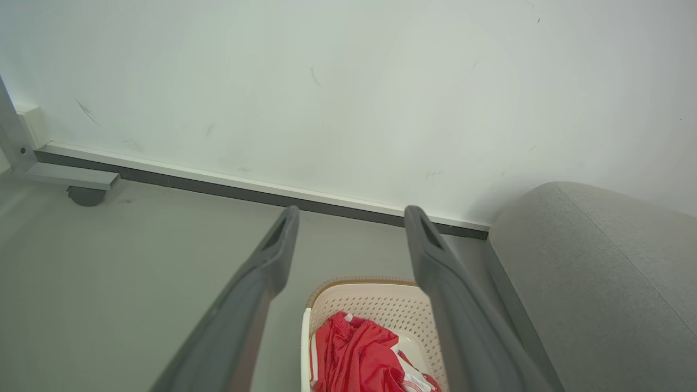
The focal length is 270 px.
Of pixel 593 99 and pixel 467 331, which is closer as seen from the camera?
pixel 467 331

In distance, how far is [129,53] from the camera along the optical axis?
480 millimetres

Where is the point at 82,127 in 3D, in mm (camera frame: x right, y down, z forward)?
(-573, -134, 556)

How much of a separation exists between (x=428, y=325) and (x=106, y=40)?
80.4 centimetres

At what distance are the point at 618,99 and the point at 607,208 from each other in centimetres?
29.3

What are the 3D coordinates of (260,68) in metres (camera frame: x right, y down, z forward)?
(-0.167, -0.234, 0.517)

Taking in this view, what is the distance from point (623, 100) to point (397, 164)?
571 mm

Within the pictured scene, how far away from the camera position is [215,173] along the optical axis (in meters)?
0.656

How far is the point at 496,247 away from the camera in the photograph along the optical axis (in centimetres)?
68.4

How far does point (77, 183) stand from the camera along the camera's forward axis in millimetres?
522

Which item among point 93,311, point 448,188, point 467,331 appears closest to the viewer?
point 467,331

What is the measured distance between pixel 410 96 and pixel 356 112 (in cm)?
12.1

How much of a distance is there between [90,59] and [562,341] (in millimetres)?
1031

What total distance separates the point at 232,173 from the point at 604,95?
0.915 metres

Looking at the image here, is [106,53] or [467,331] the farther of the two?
[106,53]

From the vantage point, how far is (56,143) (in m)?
0.567

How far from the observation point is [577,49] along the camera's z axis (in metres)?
0.532

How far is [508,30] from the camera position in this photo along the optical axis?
505 mm

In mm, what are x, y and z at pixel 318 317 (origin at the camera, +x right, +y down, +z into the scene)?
(-49, 227, 470)

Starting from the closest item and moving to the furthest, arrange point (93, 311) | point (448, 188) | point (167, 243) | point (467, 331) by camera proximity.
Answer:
point (467, 331) → point (93, 311) → point (167, 243) → point (448, 188)

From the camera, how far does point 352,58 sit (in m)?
0.518

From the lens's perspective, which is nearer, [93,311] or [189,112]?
[93,311]

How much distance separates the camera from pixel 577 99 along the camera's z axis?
1.983ft
